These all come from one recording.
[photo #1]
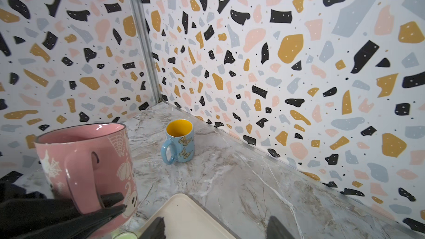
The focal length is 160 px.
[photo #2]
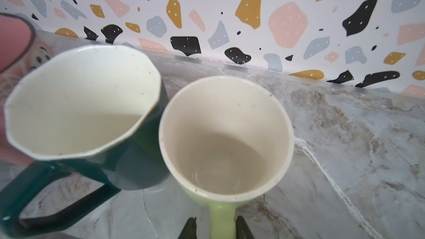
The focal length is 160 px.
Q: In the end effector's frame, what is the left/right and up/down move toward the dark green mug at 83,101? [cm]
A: Left: 9.9 centimetres; up: 5.6 centimetres
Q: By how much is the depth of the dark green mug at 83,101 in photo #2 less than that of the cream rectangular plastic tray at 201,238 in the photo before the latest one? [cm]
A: 25.9 centimetres
